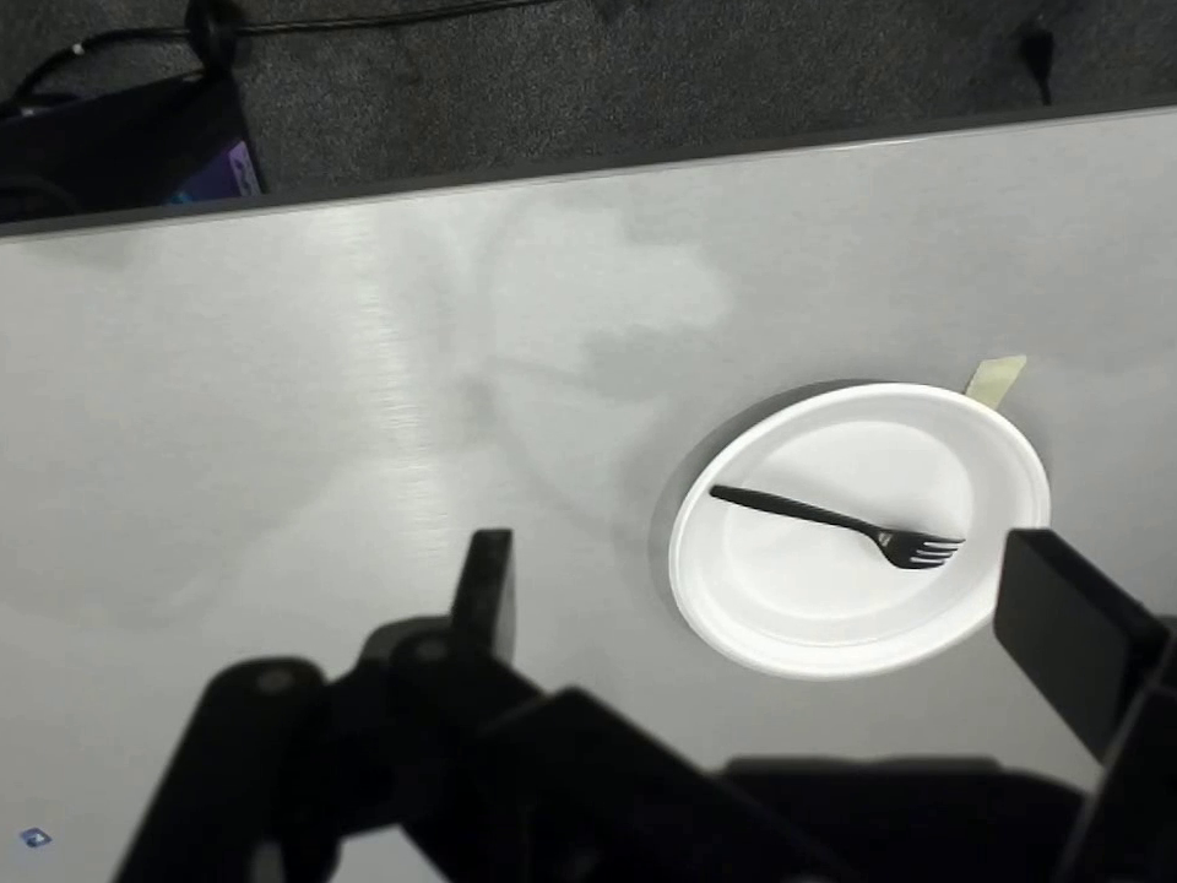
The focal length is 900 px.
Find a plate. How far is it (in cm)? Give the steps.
Location: (882, 458)
Endpoints: (670, 585), (1047, 477)
Apparent size = √((1047 − 670)² + (585 − 477)²) = 392 px
Real size ≈ 22.5 cm
Depth = focal length × real size ÷ apparent size = 900 × 22.5 ÷ 392 = 51.7 cm
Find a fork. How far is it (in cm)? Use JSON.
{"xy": [836, 523], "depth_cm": 53.9}
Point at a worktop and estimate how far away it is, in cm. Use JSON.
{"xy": [280, 467], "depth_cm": 53.4}
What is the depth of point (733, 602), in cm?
58.1
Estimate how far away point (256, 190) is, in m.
1.187
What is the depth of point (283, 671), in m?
0.110
